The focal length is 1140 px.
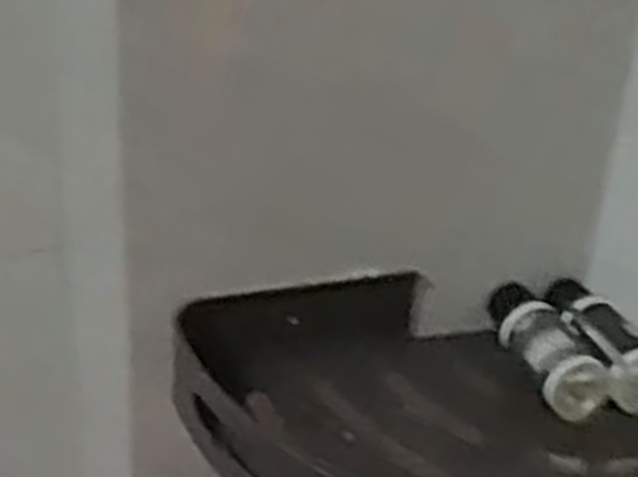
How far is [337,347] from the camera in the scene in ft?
1.665

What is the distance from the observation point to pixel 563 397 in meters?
0.486

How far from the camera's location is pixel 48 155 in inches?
34.02

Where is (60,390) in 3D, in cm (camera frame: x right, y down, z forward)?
(-20.7, 12.1, 91.5)

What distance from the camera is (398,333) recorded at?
52.8 centimetres

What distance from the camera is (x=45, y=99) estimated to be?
0.844 meters

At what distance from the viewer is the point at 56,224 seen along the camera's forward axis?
88.8 centimetres

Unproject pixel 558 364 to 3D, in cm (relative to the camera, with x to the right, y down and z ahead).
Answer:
(10.2, 5.4, 49.0)

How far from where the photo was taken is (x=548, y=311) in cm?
51.9

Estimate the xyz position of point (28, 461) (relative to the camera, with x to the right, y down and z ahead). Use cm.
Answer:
(-23.2, 17.8, 91.7)

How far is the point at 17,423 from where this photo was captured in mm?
899

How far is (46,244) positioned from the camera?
88.8 centimetres
